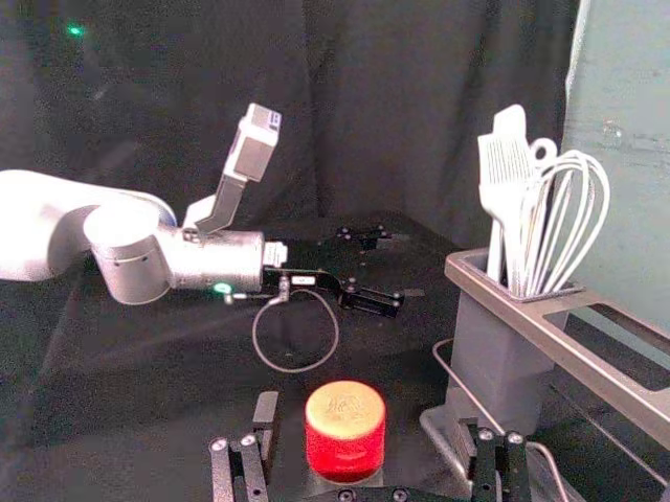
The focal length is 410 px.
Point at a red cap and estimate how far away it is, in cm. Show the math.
Position in the image: (345, 431)
Endpoints: (305, 431), (384, 431)
Apparent size = 384 - 305 = 79 px
True size ≈ 2.8 cm
Distance = focal length · true size / apparent size = 410 · 2.8 / 79 = 14.5 cm
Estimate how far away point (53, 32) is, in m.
0.60
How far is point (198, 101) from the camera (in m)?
0.69
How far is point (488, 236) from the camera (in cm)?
91.2
